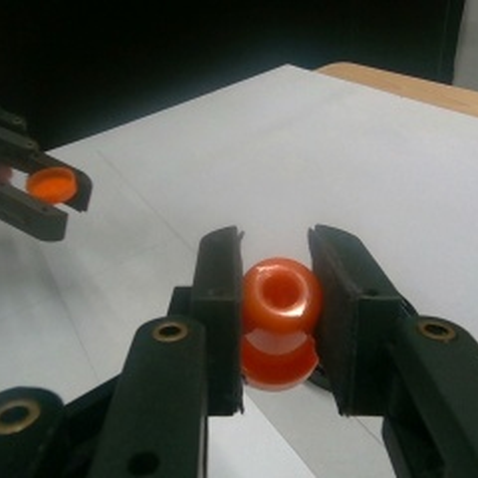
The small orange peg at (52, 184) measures 27 mm across.
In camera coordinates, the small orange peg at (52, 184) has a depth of 244 mm.
